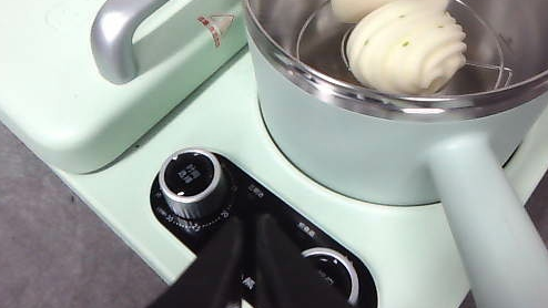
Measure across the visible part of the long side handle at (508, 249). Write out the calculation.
Physical span ≈ 2.8 cm
Edges: (466, 271), (538, 235)
Apparent span = √((538 - 466)² + (271 - 235)²) = 80 px
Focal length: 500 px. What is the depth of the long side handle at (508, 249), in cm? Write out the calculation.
Depth = focal length · physical span / apparent span = 500 · 2.8 / 80 = 17.5 cm
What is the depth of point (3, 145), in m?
0.37
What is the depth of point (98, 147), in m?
0.27
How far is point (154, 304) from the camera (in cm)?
8.2
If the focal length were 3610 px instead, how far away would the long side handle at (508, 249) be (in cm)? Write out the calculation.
Depth = focal length · physical span / apparent span = 3610 · 2.8 / 80 = 126.3 cm
